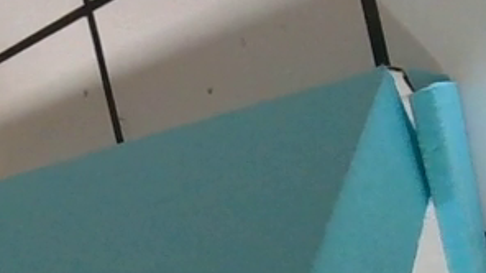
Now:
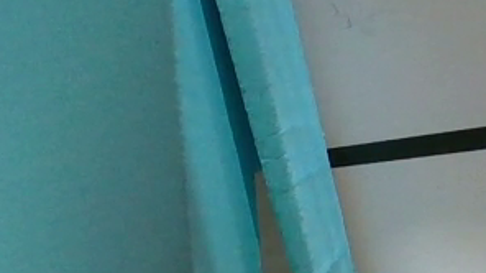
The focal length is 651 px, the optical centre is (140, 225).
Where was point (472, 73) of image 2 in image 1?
out of view
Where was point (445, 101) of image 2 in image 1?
out of view
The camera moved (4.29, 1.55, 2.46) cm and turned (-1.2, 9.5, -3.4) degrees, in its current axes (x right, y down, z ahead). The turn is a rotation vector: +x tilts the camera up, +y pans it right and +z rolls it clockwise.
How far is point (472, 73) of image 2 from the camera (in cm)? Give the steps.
In image 1: out of view, so can't triangulate
Estimated depth ~ 11.3 cm
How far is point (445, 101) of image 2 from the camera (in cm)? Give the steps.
In image 1: out of view, so can't triangulate
Estimated depth ~ 11.7 cm
